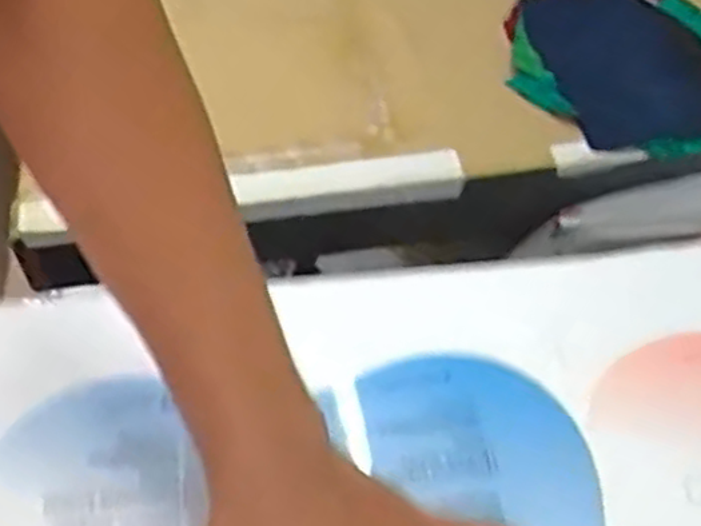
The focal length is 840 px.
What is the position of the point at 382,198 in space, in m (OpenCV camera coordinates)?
(0.022, -0.046, 0.601)

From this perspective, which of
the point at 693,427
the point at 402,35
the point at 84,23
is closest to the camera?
the point at 84,23

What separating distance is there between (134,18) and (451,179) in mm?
341

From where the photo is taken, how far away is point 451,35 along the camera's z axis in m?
0.678

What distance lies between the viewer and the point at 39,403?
430mm

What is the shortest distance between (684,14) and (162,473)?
0.555 meters

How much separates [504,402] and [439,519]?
7.8cm

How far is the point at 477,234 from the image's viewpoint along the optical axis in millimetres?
632

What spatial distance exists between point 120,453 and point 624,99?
450 mm

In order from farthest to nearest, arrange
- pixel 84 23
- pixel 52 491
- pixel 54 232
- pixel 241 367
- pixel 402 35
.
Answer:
pixel 402 35
pixel 54 232
pixel 52 491
pixel 241 367
pixel 84 23

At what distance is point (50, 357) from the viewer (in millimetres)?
440

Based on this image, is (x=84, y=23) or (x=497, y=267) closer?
(x=84, y=23)

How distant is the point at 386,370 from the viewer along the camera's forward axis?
1.497 ft

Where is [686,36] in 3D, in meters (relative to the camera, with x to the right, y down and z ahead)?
(0.262, -0.179, 0.696)

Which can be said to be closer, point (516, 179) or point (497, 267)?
point (497, 267)

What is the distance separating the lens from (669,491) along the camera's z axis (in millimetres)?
438

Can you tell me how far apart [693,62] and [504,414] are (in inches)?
14.63

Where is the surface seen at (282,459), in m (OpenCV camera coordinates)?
(-0.028, 0.081, 0.345)

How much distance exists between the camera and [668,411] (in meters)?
0.463

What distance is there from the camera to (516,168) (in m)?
0.608

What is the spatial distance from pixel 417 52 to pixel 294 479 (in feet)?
1.425

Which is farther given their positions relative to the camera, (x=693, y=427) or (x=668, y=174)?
(x=668, y=174)

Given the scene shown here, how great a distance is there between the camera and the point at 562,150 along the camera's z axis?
1.993 feet
